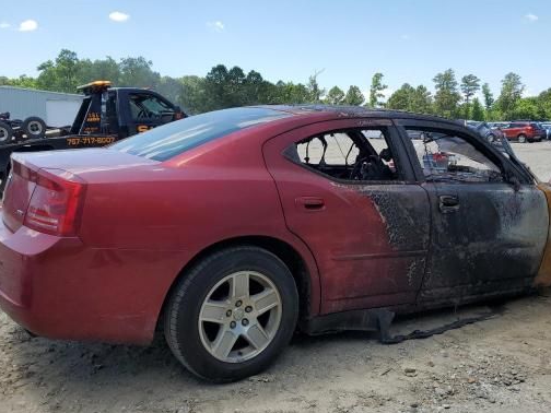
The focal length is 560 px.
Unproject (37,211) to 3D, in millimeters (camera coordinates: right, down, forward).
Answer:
(-1135, 24, 2731)

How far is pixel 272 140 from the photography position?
319 centimetres

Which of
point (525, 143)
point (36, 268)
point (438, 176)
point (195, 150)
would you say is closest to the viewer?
point (36, 268)

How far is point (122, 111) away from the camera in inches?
393

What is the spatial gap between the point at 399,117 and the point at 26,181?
2.28 m

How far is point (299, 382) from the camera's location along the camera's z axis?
3005 millimetres

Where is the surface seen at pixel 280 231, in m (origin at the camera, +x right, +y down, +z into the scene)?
(0.03, 0.13, 3.00)

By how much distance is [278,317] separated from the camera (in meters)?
3.06

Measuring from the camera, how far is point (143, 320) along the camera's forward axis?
9.03 feet

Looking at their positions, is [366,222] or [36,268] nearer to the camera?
[36,268]

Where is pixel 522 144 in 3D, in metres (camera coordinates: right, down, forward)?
(16.89, -4.23, 38.28)

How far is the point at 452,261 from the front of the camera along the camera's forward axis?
3.65 metres

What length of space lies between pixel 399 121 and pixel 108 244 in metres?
2.04

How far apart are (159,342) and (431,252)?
5.94ft

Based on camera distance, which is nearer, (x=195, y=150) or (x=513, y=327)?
(x=195, y=150)

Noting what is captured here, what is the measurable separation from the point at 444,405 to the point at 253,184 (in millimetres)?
1495

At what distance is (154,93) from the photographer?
1053 centimetres

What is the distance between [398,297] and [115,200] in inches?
72.5

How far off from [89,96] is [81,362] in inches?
330

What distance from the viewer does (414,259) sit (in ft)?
11.5

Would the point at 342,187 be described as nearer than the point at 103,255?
No

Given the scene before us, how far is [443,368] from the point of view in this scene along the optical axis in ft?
10.5

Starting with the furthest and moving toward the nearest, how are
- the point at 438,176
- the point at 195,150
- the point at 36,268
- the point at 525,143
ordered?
the point at 525,143, the point at 438,176, the point at 195,150, the point at 36,268
